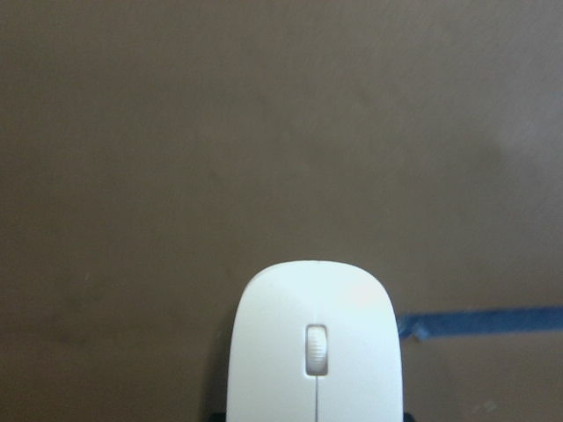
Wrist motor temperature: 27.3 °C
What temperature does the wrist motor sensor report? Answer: 27.3 °C
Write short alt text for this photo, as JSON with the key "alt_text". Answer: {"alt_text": "A computer mouse with a scroll wheel at the bottom of the view, against a plain brown surface"}
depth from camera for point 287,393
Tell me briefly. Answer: Depth: 0.121 m.
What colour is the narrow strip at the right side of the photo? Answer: Blue
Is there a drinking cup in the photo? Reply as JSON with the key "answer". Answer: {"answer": "no"}
